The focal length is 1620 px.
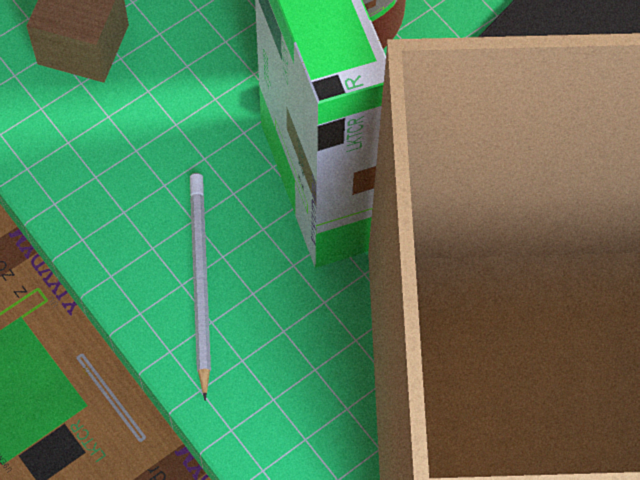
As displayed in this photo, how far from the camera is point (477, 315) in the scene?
87.4cm

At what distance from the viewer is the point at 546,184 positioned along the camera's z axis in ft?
2.659

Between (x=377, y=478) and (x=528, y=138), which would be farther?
(x=377, y=478)

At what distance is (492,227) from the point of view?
2.803 ft

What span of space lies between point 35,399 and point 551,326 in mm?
1062

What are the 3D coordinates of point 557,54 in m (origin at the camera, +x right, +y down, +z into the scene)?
(0.102, -0.080, 0.697)

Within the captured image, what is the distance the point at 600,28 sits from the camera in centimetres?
94.5

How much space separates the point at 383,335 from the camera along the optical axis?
0.776m

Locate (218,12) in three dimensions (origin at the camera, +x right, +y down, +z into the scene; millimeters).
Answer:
(-60, -135, 957)

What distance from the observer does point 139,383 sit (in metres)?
0.882

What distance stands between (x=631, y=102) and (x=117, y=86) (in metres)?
0.327

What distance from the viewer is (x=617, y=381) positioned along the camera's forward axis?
85.8cm

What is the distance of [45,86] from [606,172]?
0.333 m

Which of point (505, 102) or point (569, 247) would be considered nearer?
point (505, 102)

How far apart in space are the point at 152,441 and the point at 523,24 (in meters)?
0.979

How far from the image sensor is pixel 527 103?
735mm
